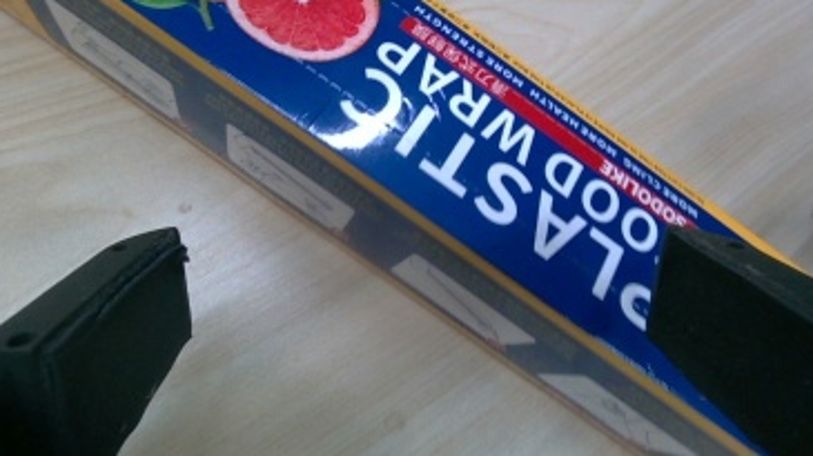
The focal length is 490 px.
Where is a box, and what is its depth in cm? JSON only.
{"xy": [406, 136], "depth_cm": 10.7}
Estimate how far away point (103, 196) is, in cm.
13.2
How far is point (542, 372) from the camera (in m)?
0.139
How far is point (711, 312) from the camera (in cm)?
7.4
